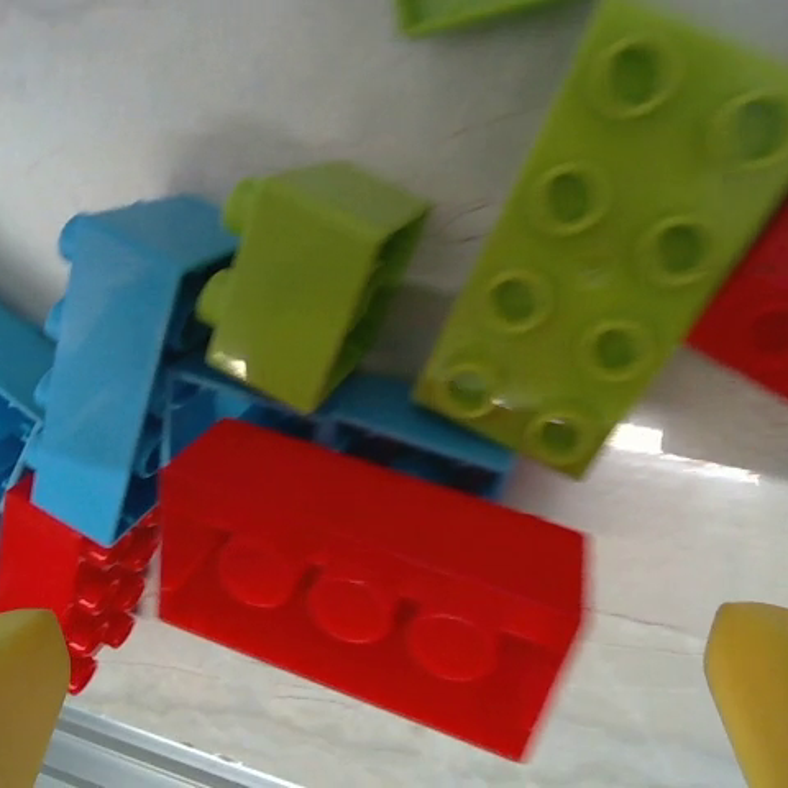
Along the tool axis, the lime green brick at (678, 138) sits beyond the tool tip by 2 centimetres.
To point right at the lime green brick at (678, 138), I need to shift 4 centimetres right and 7 centimetres up.
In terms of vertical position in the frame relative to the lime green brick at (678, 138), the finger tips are further down.
